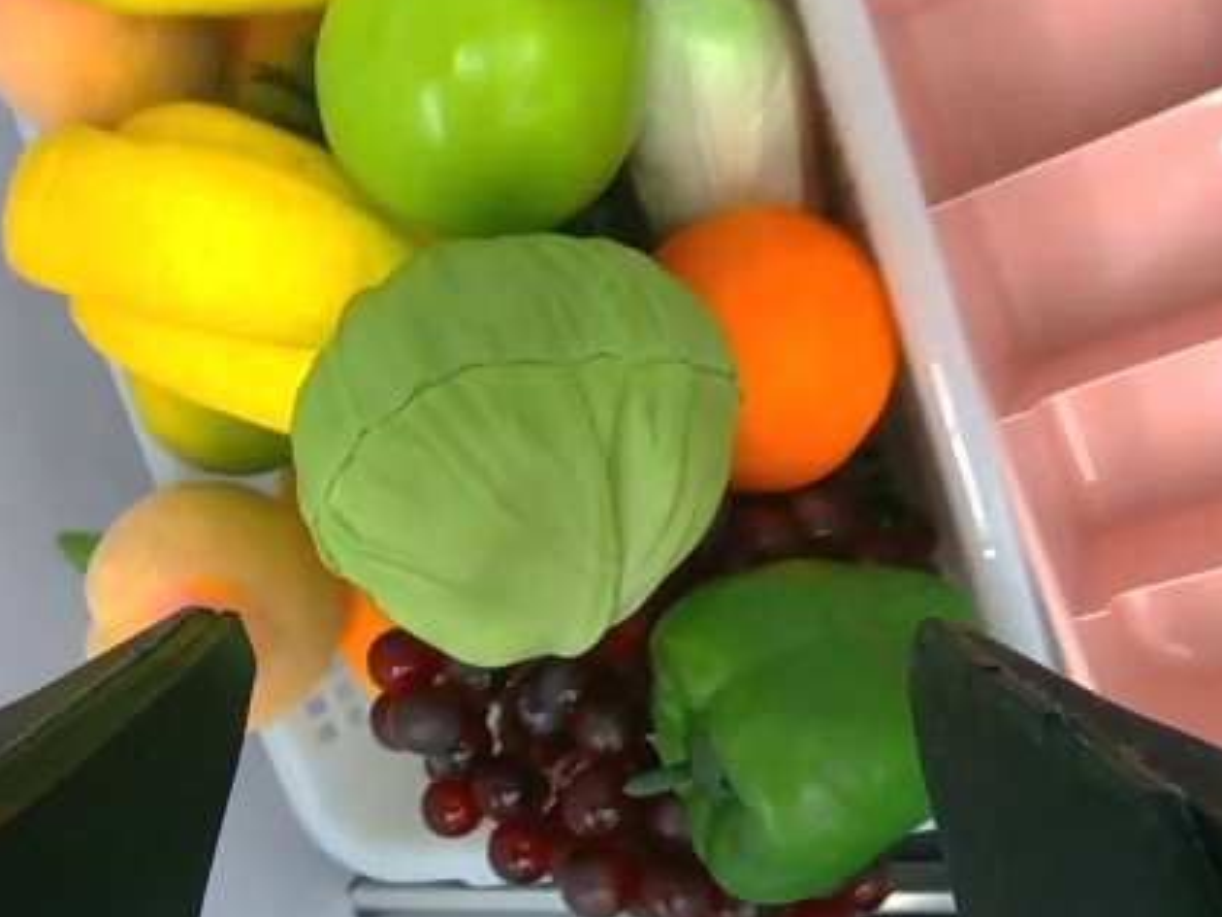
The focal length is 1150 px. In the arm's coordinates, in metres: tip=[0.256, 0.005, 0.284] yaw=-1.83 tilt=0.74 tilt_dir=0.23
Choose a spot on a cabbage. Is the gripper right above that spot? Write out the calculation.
Cabbage: at (516, 438)
Where the gripper would land: (823, 422)
Error right in the picture ≈ -0.041 m
Error up in the picture ≈ 0.010 m
Picture right, in the arm's axes = (cos(yaw), sin(yaw)) = (cos(-1.83), sin(-1.83)) = (-0.256, -0.967)
Picture up, in the arm's axes = (-sin(yaw), cos(yaw)) = (0.967, -0.256)
Move = error right · picture right + error up · picture up = -0.041 · (-0.256, -0.967) + 0.010 · (0.967, -0.256) = (0.020, 0.037) m
New position = tip + move = (0.256, 0.005) + (0.020, 0.037) = (0.276, 0.042) m
Length of the move = √(0.020² + 0.037²) = 0.042 m
Lined up (within 0.02 m)? 0.042 ≥ 0.02, so no
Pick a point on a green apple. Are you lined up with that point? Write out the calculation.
Green apple: at (478, 59)
Where the gripper would land: (823, 422)
Error right in the picture ≈ -0.071 m
Error up in the picture ≈ 0.085 m
Picture right, in the arm's axes = (cos(yaw), sin(yaw)) = (cos(-1.83), sin(-1.83)) = (-0.256, -0.967)
Picture up, in the arm's axes = (-sin(yaw), cos(yaw)) = (0.967, -0.256)
Move = error right · picture right + error up · picture up = -0.071 · (-0.256, -0.967) + 0.085 · (0.967, -0.256) = (0.100, 0.047) m
New position = tip + move = (0.256, 0.005) + (0.100, 0.047) = (0.356, 0.052) m
Length of the move = √(0.100² + 0.047²) = 0.110 m
Lined up (within 0.02 m)? 0.110 ≥ 0.02, so no
